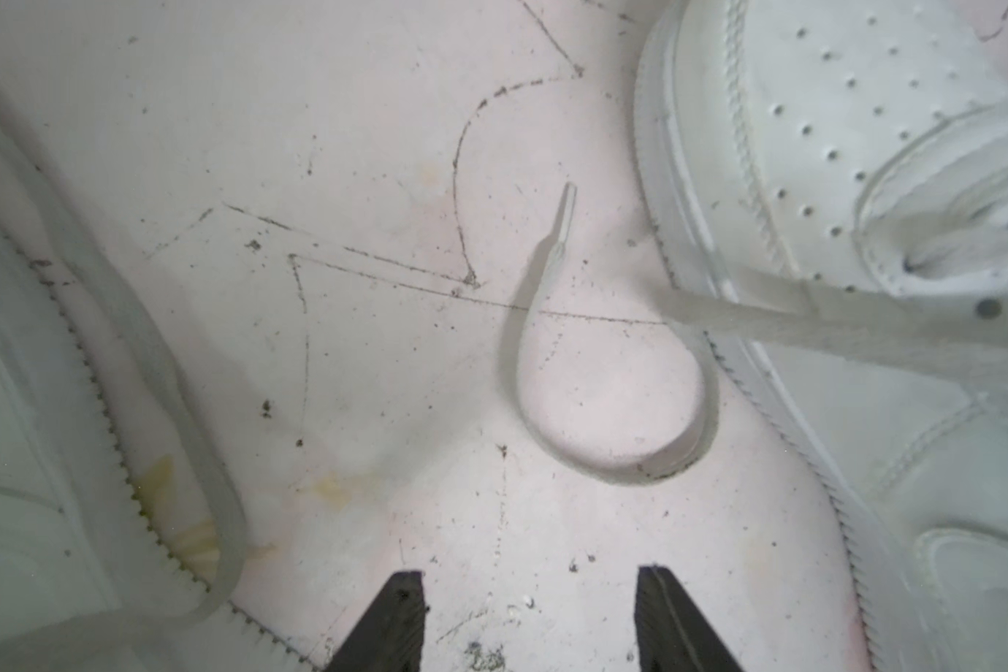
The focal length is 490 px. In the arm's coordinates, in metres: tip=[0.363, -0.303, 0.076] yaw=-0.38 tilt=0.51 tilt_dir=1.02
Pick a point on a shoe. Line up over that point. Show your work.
Shoe: at (911, 292)
Going straight down, the gripper lands at: (512, 493)
Gap right in the image: about 0.076 m
Gap up in the image: about 0.055 m
Image right, in the arm's axes = (cos(yaw), sin(yaw)) = (cos(-0.38), sin(-0.38)) = (0.929, -0.371)
Image up, in the arm's axes = (-sin(yaw), cos(yaw)) = (0.371, 0.929)
Move = gap right * image right + gap up * image up = 0.076 * (0.929, -0.371) + 0.055 * (0.371, 0.929) = (0.091, 0.023) m
Target = tip + move = (0.363, -0.303) + (0.091, 0.023) = (0.454, -0.280) m
Distance to move = sqrt(0.091^2 + 0.023^2) = 0.094 m
Lined up before the move (within 0.02 m)? 0.094 >= 0.02, so no
